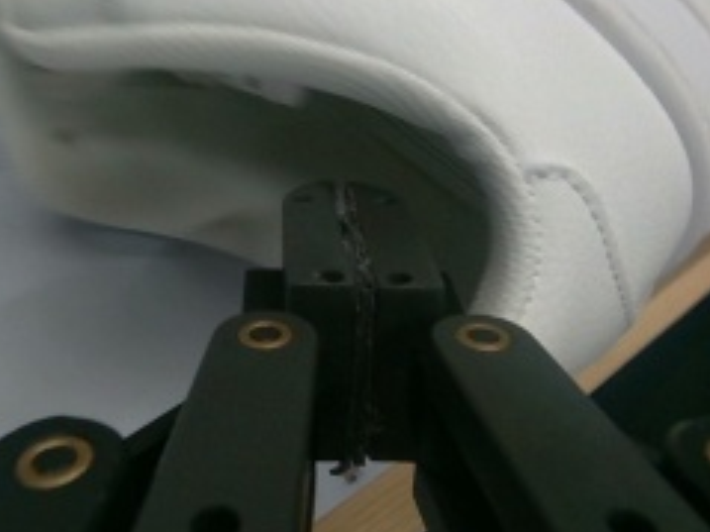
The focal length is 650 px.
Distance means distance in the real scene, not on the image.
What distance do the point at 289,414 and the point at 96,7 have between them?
70 millimetres

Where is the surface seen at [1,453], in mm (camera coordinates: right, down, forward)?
(-34, 18, 59)

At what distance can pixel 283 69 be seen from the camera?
0.09 metres

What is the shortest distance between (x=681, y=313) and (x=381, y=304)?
18.8 cm

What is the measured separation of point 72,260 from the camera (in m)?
0.14

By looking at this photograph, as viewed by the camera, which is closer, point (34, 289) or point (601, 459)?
point (601, 459)

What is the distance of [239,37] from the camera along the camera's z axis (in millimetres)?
93

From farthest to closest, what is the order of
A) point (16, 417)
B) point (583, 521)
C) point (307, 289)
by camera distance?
point (16, 417) > point (307, 289) > point (583, 521)

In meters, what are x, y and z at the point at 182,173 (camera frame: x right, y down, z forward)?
(-0.040, -0.021, 0.146)

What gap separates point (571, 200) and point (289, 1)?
0.171 feet

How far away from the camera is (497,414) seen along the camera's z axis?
67 mm

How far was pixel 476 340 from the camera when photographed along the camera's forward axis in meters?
0.08

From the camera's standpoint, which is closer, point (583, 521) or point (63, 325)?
point (583, 521)

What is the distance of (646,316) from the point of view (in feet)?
0.71

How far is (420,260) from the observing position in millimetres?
93

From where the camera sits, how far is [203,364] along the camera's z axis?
7.2cm

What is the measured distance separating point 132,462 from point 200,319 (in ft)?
0.28

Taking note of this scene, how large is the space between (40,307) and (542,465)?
11.3 cm

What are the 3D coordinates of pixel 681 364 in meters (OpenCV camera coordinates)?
(0.109, 0.033, 0.229)

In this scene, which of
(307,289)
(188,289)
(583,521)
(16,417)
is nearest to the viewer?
(583,521)

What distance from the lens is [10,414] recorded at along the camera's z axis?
12.1 cm

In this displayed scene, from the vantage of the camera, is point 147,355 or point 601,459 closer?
point 601,459

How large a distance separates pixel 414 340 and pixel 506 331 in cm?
1.2
